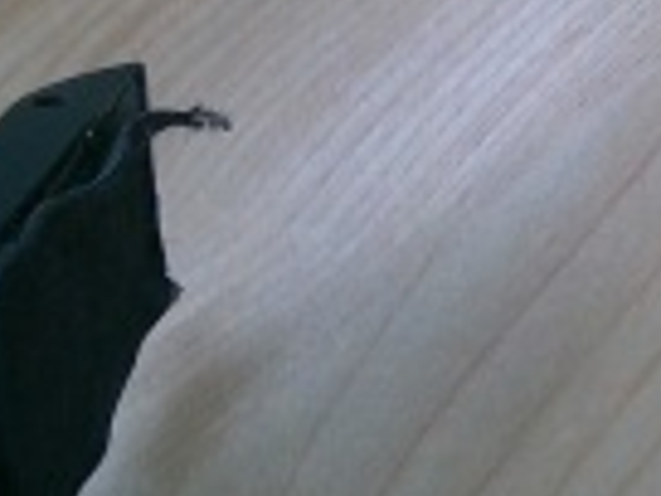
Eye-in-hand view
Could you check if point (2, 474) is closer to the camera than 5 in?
Yes.

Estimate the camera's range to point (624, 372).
5.1 in.

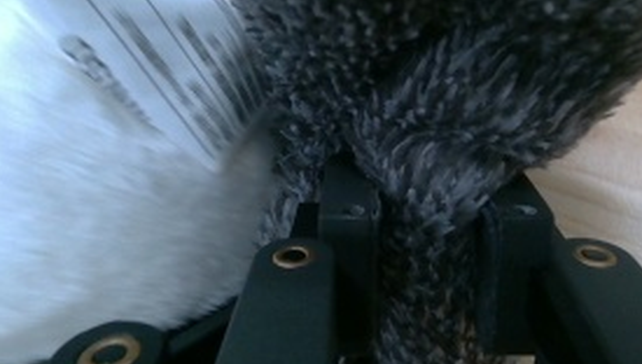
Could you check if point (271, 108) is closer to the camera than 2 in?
No.

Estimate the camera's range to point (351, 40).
2.7 in.

